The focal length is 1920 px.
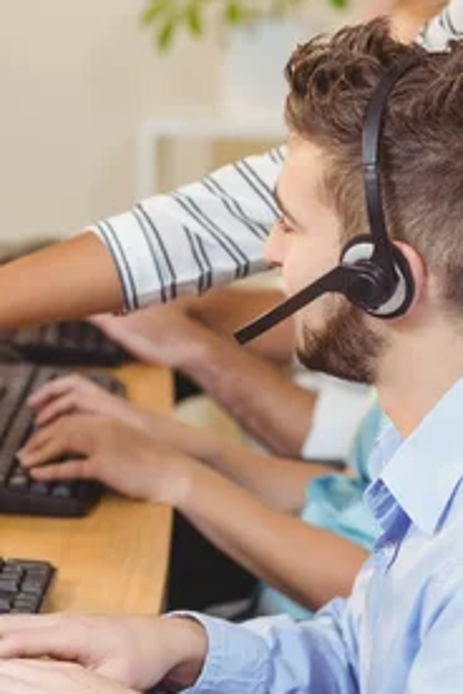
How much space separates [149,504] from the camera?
6.58 feet

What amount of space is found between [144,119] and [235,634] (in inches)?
94.1

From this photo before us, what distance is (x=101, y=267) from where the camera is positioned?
6.60 feet

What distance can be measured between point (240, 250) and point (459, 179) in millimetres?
711

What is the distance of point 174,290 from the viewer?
6.74 feet

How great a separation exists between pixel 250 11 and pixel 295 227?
2.24 metres

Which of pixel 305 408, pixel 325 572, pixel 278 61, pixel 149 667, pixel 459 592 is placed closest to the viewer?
pixel 459 592

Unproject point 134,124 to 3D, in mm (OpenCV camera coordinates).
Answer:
(-198, -455, 3914)

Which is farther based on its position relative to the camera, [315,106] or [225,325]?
[225,325]

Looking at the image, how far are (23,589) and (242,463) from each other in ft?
2.06

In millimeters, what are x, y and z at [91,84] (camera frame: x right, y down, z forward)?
(-283, -534, 3887)

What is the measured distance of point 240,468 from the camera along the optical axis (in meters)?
2.26

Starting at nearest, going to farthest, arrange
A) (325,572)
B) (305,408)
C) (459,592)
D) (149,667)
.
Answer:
1. (459,592)
2. (149,667)
3. (325,572)
4. (305,408)

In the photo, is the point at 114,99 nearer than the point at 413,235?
No

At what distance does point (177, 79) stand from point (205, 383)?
1513 mm

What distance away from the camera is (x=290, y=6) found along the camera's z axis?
377cm

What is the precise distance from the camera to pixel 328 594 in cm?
193

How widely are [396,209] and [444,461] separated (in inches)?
7.2

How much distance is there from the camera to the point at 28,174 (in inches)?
156

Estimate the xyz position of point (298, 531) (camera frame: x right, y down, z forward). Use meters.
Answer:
(0.07, 0.19, 1.95)

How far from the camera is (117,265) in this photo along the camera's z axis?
2015 millimetres

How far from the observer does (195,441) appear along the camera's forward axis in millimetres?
2214
